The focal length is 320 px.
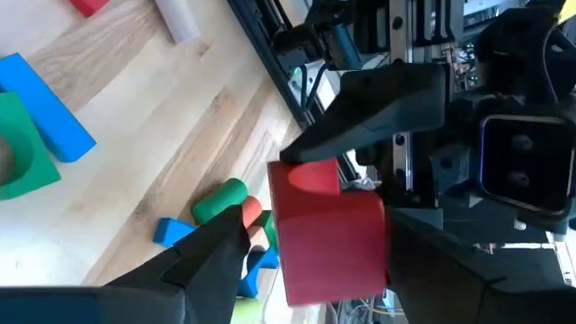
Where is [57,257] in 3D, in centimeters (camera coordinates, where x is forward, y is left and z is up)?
(22.5, 16.4, -6.8)

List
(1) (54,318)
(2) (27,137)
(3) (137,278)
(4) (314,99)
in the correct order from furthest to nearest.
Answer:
1. (4) (314,99)
2. (2) (27,137)
3. (3) (137,278)
4. (1) (54,318)

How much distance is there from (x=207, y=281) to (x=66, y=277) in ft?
0.727

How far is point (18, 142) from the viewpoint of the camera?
0.200 m

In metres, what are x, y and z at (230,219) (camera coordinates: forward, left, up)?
(0.093, 0.016, -0.017)

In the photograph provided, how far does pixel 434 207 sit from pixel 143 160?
0.802ft

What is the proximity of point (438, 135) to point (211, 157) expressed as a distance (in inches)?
10.15

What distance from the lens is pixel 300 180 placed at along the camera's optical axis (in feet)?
0.402

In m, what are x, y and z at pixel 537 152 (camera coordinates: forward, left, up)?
(0.148, -0.114, 0.005)

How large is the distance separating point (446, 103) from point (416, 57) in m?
0.029

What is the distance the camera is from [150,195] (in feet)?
0.972

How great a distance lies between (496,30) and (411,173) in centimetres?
14.0

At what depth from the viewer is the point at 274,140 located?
483mm

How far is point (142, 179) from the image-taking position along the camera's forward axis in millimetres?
290

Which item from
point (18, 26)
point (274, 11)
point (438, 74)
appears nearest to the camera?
point (438, 74)

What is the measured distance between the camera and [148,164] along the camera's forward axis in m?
0.298

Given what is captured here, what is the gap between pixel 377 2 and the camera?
0.178 meters

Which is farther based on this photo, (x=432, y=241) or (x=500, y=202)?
(x=500, y=202)

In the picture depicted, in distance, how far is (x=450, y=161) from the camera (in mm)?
174

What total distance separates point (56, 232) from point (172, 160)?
12.0 centimetres

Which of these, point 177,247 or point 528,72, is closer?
point 177,247

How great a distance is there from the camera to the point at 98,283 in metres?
0.247

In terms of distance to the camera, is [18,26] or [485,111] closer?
[485,111]
